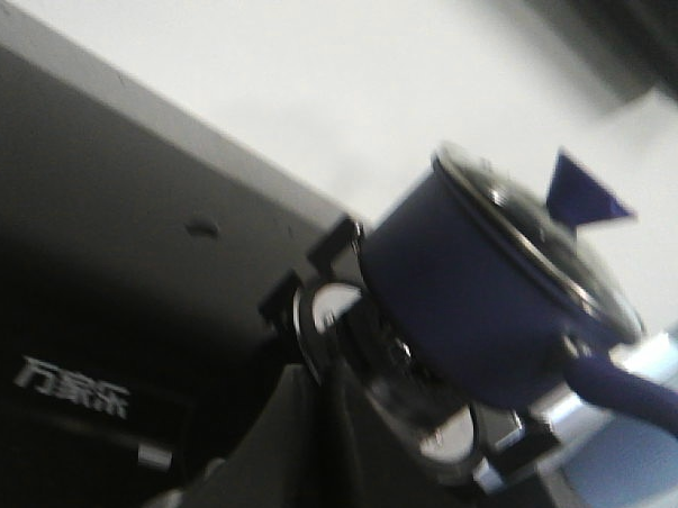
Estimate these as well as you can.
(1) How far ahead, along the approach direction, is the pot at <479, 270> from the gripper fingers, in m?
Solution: 0.169 metres
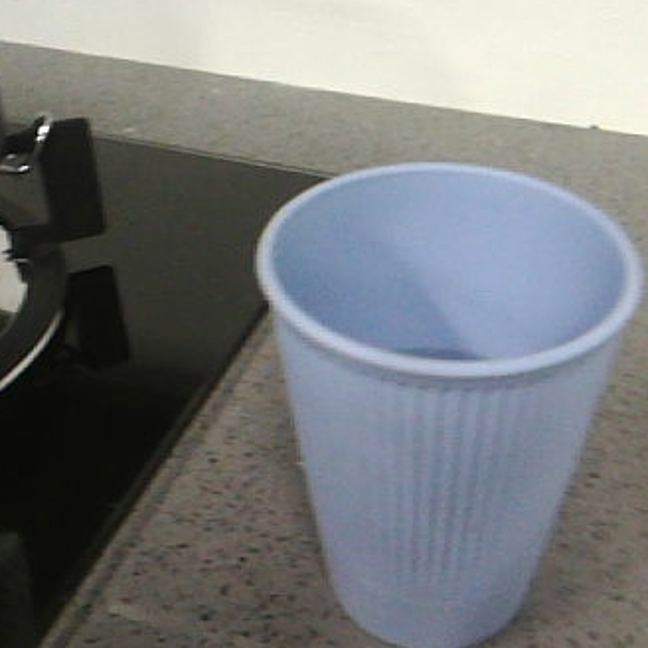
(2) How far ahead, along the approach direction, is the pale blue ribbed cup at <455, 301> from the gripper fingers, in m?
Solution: 0.144 metres
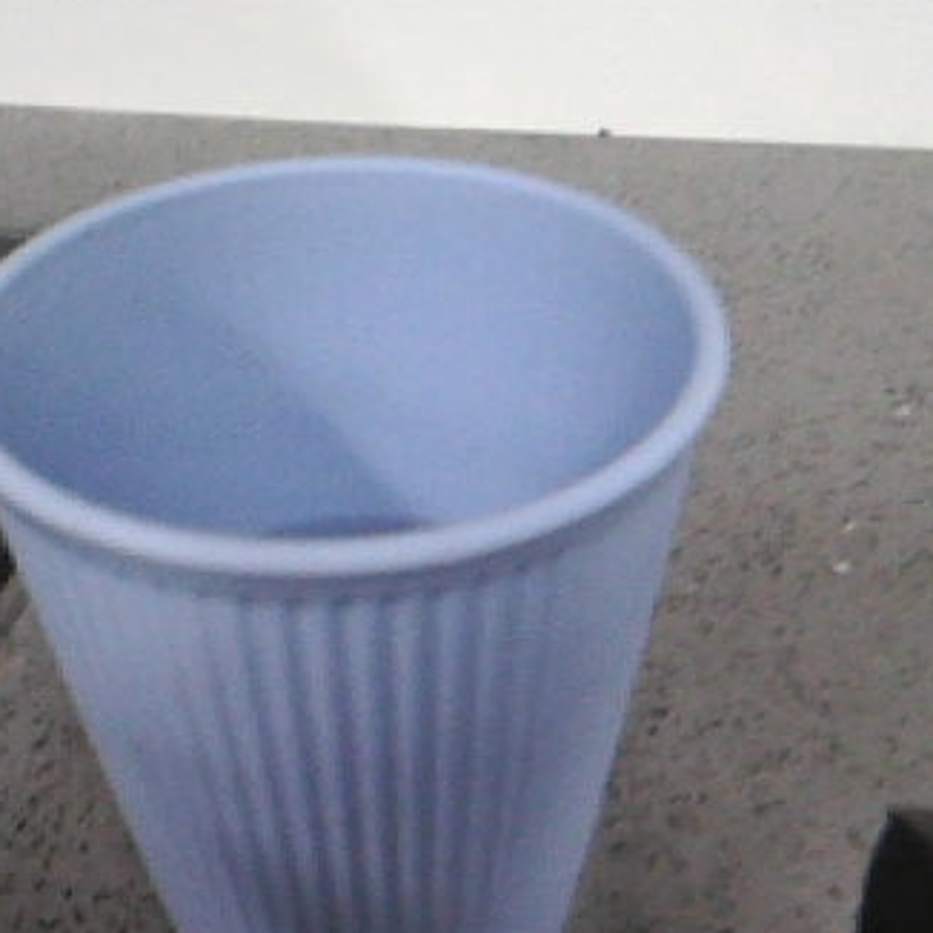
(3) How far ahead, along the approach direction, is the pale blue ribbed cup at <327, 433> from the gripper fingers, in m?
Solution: 0.093 metres
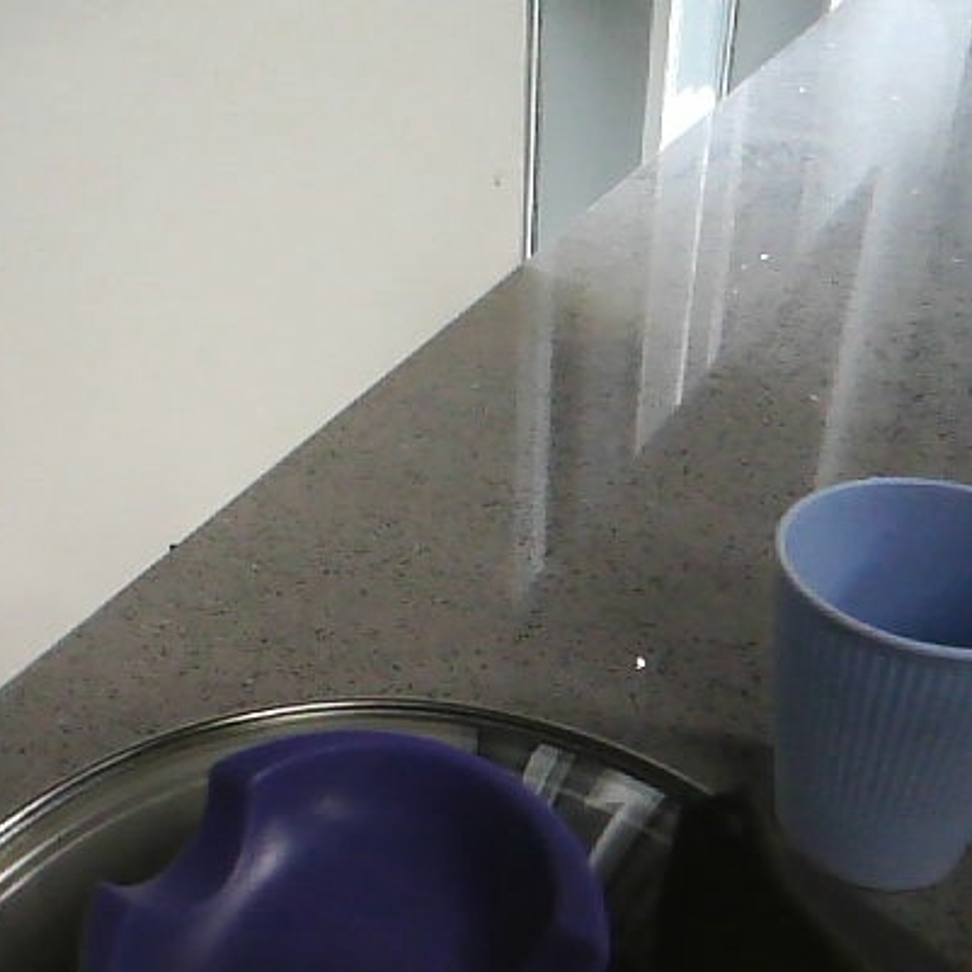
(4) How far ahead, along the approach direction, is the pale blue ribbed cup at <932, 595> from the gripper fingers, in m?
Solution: 0.236 metres
